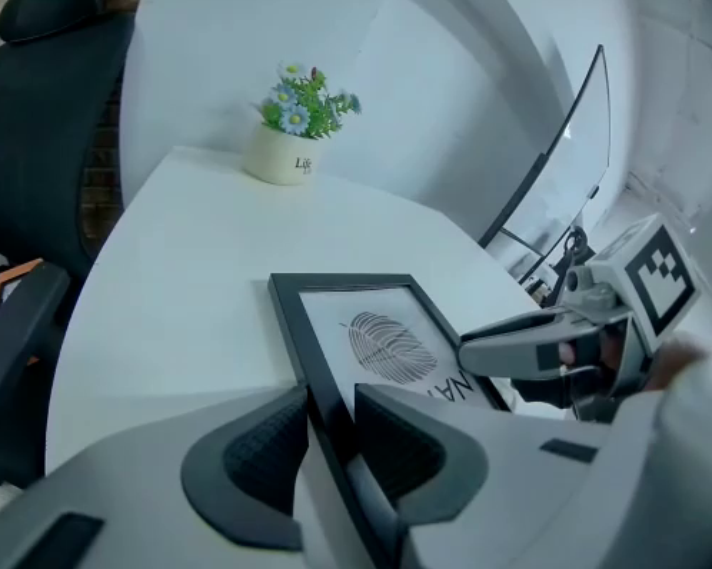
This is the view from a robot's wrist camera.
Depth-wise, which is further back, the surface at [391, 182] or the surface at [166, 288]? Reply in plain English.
The surface at [391, 182] is the farther one.
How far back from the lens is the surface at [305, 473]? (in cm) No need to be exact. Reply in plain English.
Around 8cm.
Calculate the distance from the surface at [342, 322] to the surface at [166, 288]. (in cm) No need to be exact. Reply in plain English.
Looks like 12cm.
